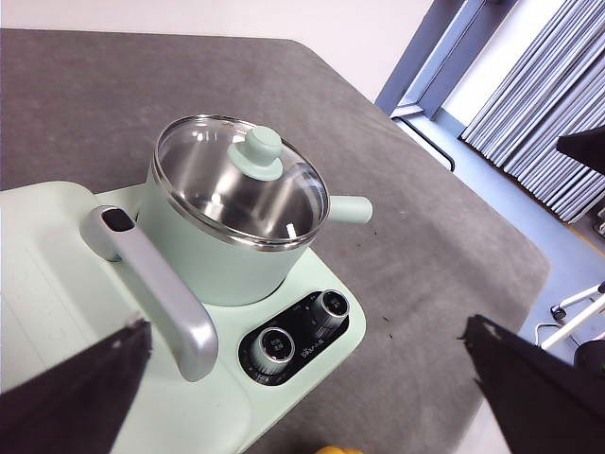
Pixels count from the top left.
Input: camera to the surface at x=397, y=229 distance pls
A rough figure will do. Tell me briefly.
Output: 0.69 meters.
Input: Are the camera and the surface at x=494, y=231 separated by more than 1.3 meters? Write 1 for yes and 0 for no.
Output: 0
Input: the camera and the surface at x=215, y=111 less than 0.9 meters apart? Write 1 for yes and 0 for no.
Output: 1
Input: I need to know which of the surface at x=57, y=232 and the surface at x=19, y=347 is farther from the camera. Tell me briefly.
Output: The farther one is the surface at x=57, y=232.
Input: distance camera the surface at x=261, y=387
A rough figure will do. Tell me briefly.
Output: Depth: 0.34 meters.
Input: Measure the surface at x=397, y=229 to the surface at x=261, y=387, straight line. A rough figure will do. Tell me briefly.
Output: Around 0.42 meters, point to point.
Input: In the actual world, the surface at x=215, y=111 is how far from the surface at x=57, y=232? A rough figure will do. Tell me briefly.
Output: That's roughly 0.42 meters.
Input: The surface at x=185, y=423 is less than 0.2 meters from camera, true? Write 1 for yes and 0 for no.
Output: 0
